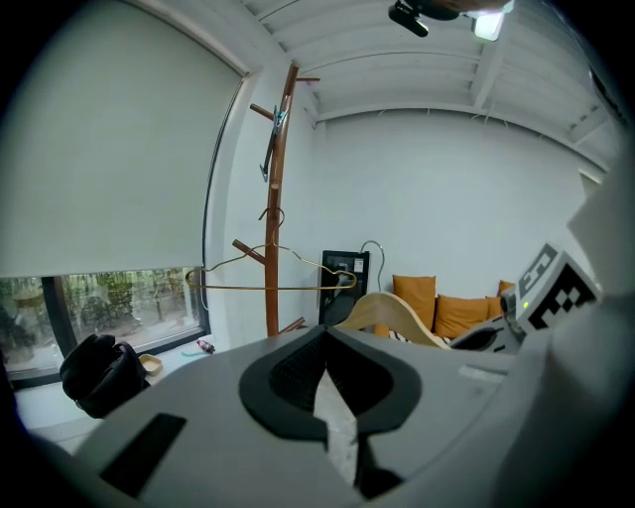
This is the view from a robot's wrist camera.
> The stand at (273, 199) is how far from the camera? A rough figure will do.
30 centimetres.
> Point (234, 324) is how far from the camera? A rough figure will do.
84 centimetres.
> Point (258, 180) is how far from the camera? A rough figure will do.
96 centimetres.
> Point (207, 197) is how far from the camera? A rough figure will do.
84 centimetres.
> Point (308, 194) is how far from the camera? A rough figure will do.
163 centimetres.
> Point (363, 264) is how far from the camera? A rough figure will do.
114 centimetres.
